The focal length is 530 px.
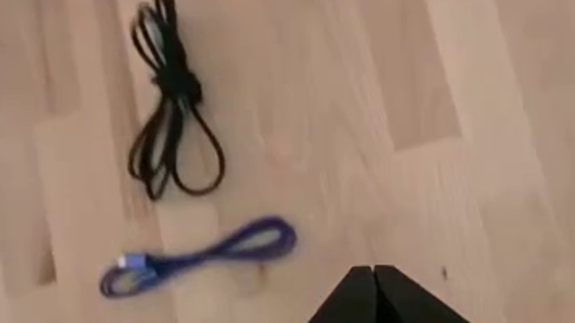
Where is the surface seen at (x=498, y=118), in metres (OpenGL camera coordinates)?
(0.148, 0.030, -0.362)

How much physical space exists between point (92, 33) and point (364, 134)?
236 millimetres

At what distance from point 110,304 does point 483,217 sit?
285 millimetres

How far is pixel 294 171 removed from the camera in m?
0.387

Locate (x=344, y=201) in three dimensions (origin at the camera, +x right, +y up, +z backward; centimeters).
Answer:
(4.2, -2.9, -37.6)

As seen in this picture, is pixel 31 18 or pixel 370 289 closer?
pixel 370 289

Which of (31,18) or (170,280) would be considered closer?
(170,280)

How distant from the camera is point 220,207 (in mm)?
395

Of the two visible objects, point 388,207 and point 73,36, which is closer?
point 388,207

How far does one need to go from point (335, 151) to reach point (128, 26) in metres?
0.196

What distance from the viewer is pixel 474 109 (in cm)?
36.7

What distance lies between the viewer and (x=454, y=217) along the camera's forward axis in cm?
35.8

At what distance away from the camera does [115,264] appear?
407 millimetres

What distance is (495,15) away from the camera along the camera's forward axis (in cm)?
37.3

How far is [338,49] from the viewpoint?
0.394 meters

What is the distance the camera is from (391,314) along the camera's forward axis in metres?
0.082

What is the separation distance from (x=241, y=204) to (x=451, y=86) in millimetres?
175
